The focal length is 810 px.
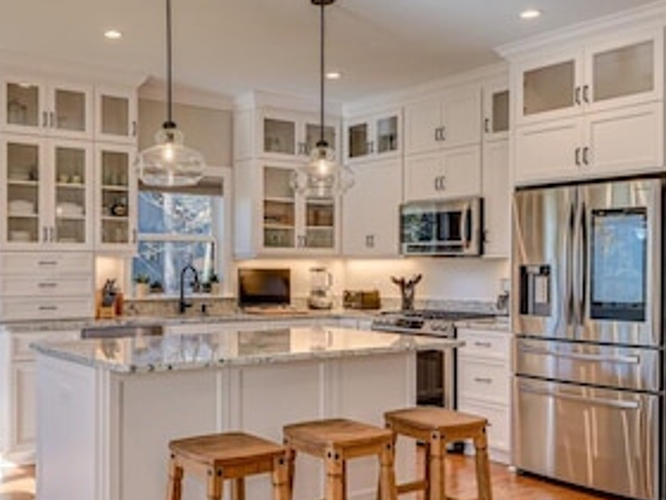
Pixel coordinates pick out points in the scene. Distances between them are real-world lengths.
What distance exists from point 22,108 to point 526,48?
10.4 feet

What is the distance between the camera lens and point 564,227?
4.81m

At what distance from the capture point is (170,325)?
219 inches

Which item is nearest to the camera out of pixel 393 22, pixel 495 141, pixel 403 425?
pixel 403 425

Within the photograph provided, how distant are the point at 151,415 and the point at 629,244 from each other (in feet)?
9.05

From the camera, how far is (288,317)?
20.3ft

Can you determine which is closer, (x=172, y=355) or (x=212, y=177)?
(x=172, y=355)

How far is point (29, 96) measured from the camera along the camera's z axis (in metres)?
5.16

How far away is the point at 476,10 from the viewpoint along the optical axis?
175 inches

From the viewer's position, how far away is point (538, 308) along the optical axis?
16.1ft

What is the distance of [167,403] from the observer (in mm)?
3236

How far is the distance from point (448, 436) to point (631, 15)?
246 centimetres

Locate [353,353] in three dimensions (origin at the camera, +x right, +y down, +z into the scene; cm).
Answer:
(8, 44, 348)

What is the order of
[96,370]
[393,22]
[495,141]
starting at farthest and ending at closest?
[495,141], [393,22], [96,370]

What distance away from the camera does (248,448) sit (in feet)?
9.80

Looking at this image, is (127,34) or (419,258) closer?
(127,34)

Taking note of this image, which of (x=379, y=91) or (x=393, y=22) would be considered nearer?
(x=393, y=22)

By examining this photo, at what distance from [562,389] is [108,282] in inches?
124

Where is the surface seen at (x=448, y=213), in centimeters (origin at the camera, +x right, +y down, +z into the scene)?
(81, -26, 604)

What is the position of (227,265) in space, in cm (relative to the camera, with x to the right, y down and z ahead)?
(-88, 13, 657)

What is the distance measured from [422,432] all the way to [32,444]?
104 inches

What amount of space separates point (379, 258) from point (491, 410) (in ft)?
5.86

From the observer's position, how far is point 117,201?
5572 millimetres
